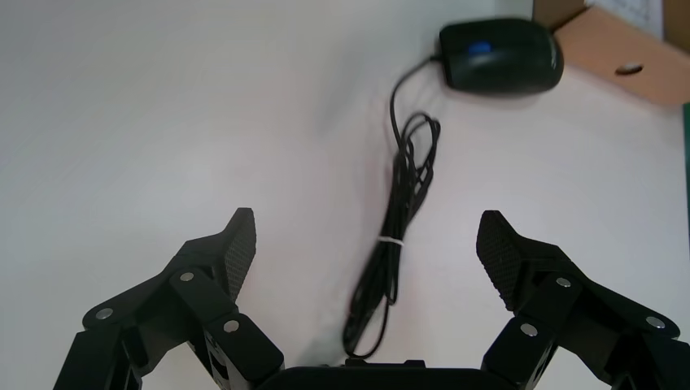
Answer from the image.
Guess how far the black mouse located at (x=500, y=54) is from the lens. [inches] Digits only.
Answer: 11
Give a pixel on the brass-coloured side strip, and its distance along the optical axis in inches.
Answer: Not in view.
